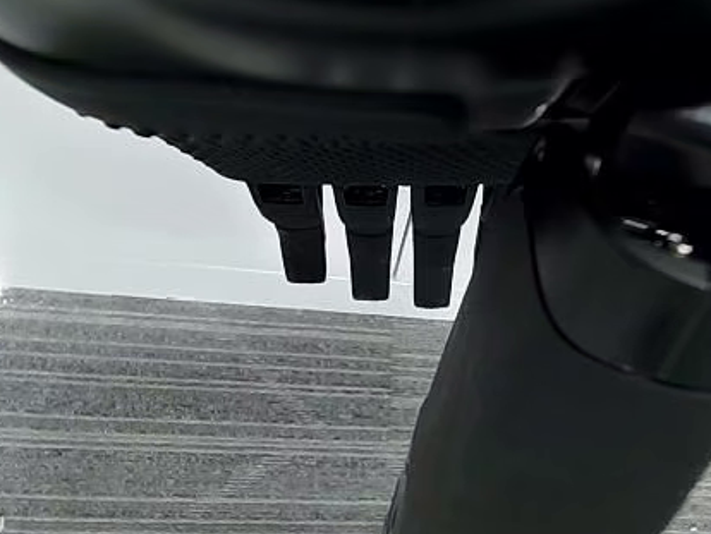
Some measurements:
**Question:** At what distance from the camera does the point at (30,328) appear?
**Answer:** 567 mm.

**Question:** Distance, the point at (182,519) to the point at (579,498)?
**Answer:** 526 mm.

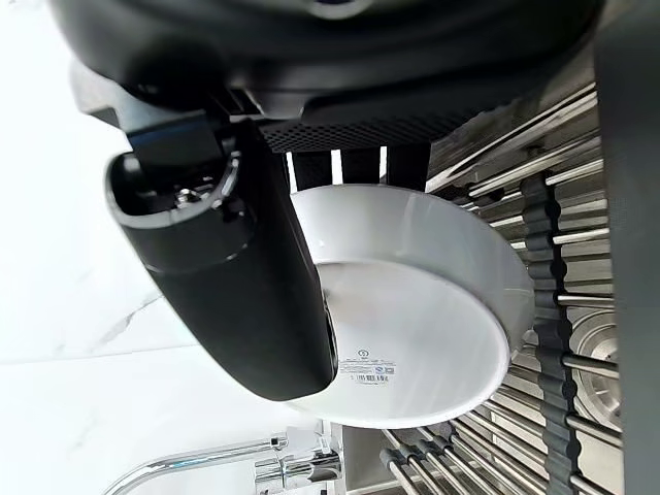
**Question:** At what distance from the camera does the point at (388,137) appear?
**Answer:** 74 mm.

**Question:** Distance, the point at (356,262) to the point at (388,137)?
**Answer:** 41 mm.

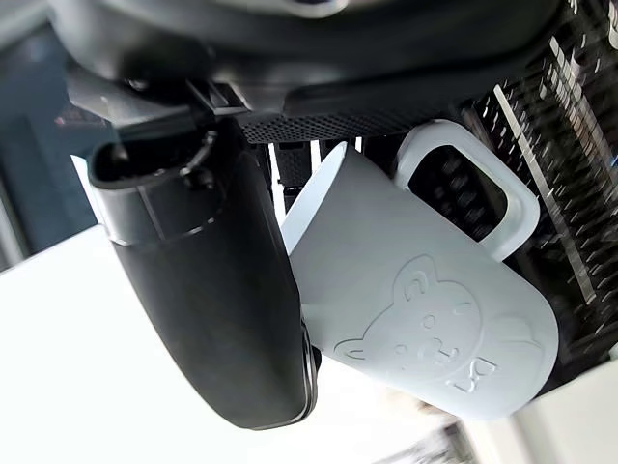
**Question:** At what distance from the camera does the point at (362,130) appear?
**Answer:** 82 mm.

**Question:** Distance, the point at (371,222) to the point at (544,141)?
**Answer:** 480 mm.

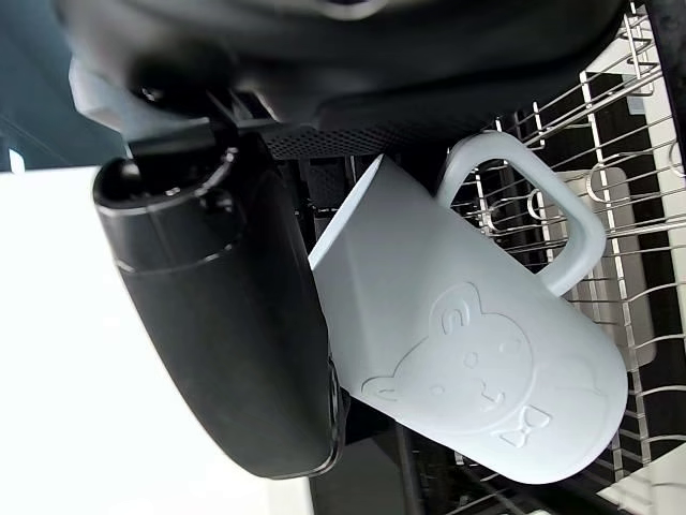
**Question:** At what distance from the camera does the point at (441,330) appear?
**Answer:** 87 mm.

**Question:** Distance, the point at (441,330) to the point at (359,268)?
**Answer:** 28 mm.

